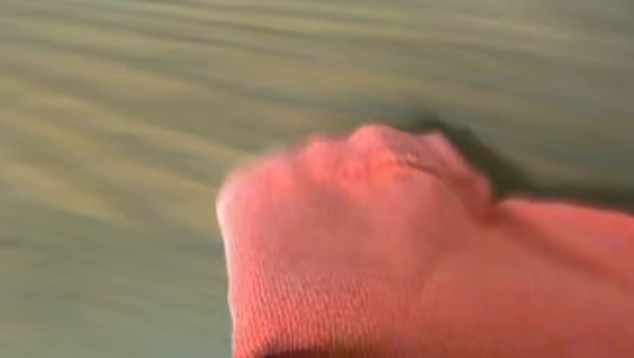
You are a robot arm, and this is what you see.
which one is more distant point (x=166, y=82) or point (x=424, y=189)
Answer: point (x=166, y=82)
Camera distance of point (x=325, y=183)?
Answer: approximately 17.8 cm
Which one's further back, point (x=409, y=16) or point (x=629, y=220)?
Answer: point (x=409, y=16)
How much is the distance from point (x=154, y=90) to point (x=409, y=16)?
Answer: approximately 9.1 cm
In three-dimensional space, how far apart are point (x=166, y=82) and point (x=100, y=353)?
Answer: approximately 9.5 cm
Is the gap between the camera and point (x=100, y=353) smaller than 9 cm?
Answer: no
